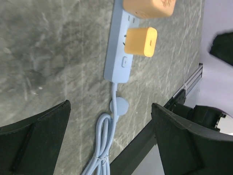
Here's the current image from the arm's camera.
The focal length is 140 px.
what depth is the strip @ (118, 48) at Estimated at 23.4 centimetres.
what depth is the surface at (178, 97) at Estimated at 52.0 centimetres.
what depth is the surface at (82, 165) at Estimated at 28.4 centimetres.
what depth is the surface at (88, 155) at Estimated at 28.8 centimetres.
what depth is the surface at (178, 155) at Estimated at 8.6 centimetres.
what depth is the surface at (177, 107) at Estimated at 48.8 centimetres.
